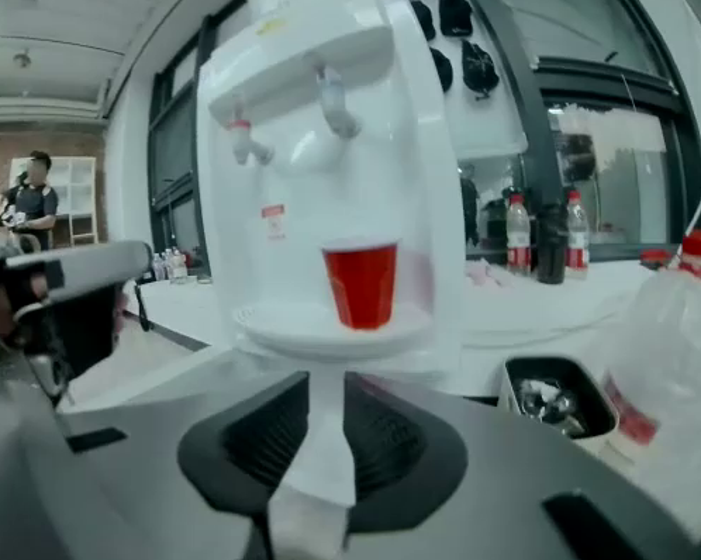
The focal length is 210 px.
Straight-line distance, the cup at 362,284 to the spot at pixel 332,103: 154 millimeters.
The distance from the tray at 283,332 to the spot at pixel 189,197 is 1722 millimeters.
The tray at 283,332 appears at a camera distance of 195 millimeters.
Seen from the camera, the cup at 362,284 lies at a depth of 161 millimeters.
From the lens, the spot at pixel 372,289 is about 163 millimeters away.
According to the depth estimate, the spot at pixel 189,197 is 1286 millimeters from the camera.
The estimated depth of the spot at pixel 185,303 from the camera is 927 millimeters.
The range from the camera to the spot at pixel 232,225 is 246 millimeters.
